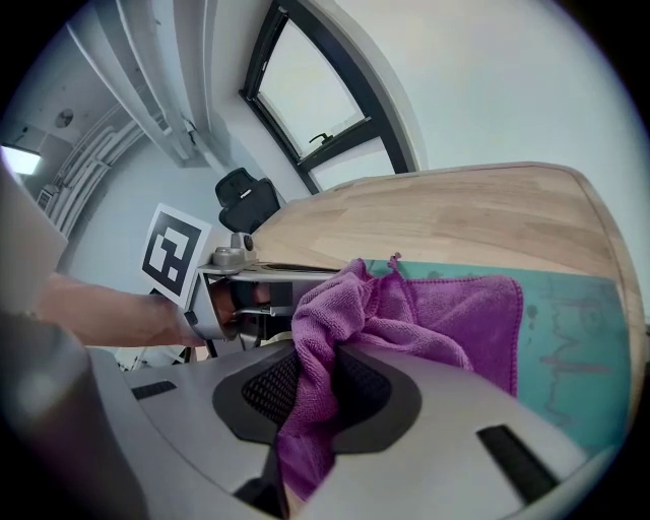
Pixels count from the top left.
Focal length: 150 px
> Depth to the spot at pixel x=283, y=384, please. Measure in centimeters. Digits only.
7.4
> Check: the spot at pixel x=278, y=245 nearer than 80 cm to camera? True or false?
True.
> Say whether the spot at pixel x=260, y=307 sits closer to the lens than the purple cloth near x=427, y=316 does. True or false?
False.
> The spot at pixel x=209, y=206 or the spot at pixel x=289, y=403, farther from camera?
spot at pixel x=209, y=206
> Compute the depth of the spot at pixel x=225, y=260 in camera coordinates. Measure in centimeters. Digits only.
11.1
> i need the depth for the spot at pixel x=204, y=247
Measure in centimeters. Digits only.
9.2
> Estimate how far the spot at pixel x=204, y=247 lies from the purple cloth near x=427, y=316 in the physical scene. Measure in centimeters. Digits only.
16.5
